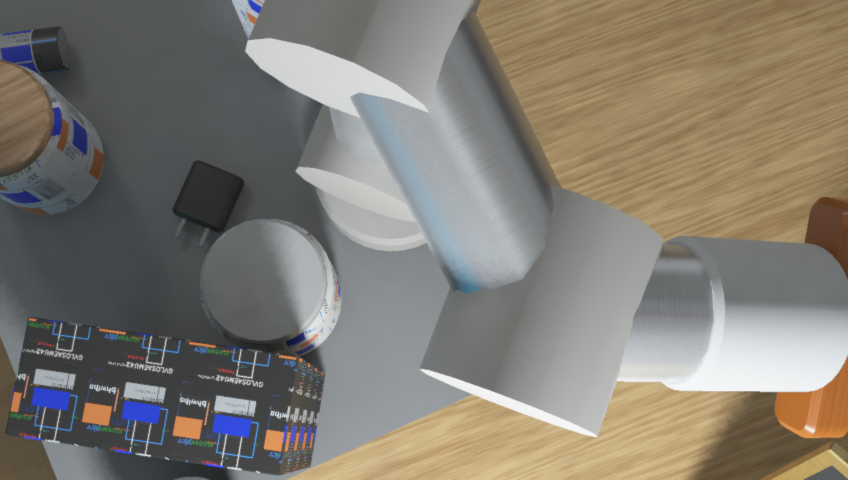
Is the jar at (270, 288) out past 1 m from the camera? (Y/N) N
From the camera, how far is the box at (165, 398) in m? 0.670
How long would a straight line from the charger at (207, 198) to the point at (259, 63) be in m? 0.368
